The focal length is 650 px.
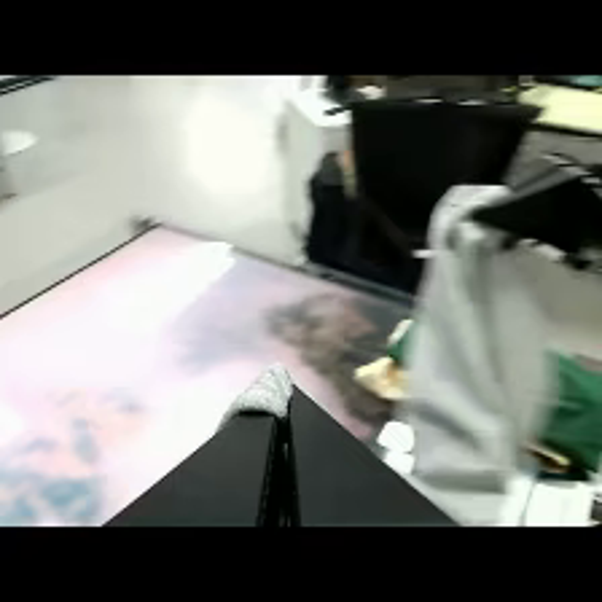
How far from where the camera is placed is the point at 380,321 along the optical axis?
1238mm

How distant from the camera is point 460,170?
173.2 cm

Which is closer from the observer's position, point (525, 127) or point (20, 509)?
point (20, 509)

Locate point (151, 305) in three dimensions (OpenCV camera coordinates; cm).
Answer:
(-24.6, -1.2, 123.4)

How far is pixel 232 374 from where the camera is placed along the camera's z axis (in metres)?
1.089

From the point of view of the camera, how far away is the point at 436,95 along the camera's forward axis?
1.605 meters

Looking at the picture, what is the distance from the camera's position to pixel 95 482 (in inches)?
35.11

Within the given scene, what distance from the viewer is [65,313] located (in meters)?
1.201

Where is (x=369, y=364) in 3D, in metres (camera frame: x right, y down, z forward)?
(0.156, 0.093, 1.133)

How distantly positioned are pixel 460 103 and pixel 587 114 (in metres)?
1.060

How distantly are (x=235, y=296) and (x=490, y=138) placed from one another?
841mm

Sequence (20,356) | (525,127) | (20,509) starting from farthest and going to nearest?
1. (525,127)
2. (20,356)
3. (20,509)

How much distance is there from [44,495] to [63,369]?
260mm

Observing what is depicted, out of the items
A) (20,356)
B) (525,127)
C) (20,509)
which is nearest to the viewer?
(20,509)

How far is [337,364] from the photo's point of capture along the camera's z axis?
44.42 inches

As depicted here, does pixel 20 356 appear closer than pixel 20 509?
No

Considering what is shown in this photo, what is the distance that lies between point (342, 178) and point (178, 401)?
1.165 metres

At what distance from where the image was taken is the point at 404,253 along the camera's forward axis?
1.841 metres

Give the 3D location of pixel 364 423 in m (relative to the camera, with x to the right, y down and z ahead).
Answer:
(0.132, 0.177, 1.020)

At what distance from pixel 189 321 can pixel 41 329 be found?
0.264m

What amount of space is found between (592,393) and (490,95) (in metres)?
0.920

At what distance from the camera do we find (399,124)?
1.675 meters
